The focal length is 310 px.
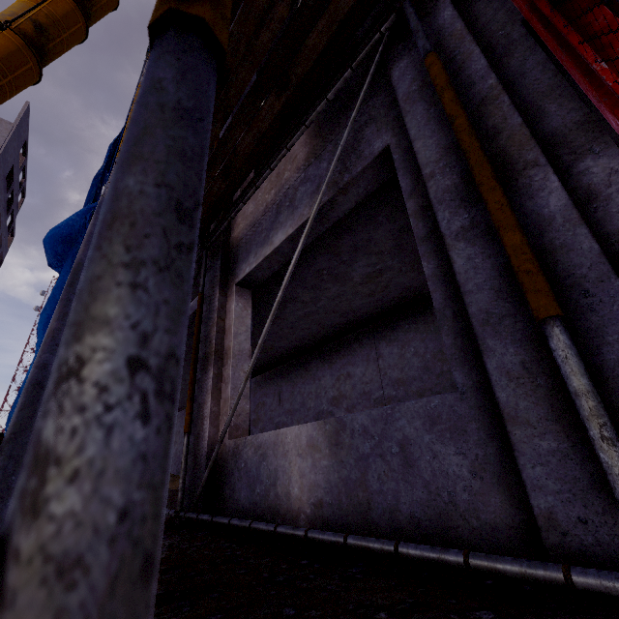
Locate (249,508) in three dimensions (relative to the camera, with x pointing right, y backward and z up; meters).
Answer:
(-0.60, -3.09, -1.98)

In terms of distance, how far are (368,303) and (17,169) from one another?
4809cm

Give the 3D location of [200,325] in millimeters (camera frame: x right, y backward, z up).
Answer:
(-1619, -4605, -237)

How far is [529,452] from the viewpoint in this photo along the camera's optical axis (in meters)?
1.36

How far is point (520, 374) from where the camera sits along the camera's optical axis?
1.46m

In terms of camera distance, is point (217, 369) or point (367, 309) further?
point (367, 309)

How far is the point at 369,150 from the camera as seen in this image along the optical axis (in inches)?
117

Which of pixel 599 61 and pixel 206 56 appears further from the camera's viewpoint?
pixel 599 61

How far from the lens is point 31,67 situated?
2746mm

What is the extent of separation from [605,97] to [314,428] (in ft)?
8.53

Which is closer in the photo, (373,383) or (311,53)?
(311,53)

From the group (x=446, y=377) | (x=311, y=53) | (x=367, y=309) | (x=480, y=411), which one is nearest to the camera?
(x=480, y=411)

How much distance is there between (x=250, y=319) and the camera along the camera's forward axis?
467 centimetres

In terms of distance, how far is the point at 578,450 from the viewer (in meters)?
1.24

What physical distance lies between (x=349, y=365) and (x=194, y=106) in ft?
25.9

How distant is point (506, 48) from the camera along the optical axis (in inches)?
83.0

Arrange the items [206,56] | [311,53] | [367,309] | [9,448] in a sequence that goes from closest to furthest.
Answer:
[206,56], [9,448], [311,53], [367,309]

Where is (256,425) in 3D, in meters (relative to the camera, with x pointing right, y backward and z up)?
(-1.80, -10.55, -3.94)

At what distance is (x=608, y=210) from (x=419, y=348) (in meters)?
5.29

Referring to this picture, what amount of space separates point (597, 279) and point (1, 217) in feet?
166

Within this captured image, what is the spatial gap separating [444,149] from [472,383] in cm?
156

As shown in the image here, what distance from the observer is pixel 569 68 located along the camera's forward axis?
1.46 meters

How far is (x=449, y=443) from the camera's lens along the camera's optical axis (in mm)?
1774
